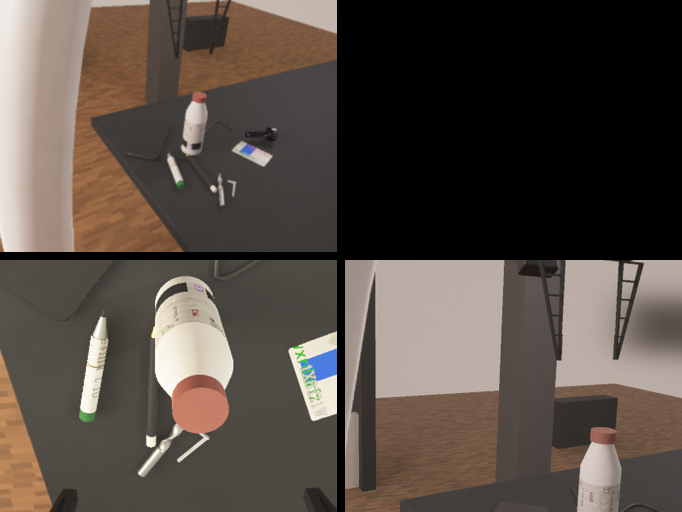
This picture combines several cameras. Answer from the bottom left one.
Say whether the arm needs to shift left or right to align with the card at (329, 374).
right
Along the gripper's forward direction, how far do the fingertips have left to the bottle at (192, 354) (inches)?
4.4 inches
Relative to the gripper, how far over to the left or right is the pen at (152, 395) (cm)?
left by 1.4 centimetres
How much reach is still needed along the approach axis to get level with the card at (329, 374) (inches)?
9.1 inches
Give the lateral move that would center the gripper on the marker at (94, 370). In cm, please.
left by 6.5 centimetres
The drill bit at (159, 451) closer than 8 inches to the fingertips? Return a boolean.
false
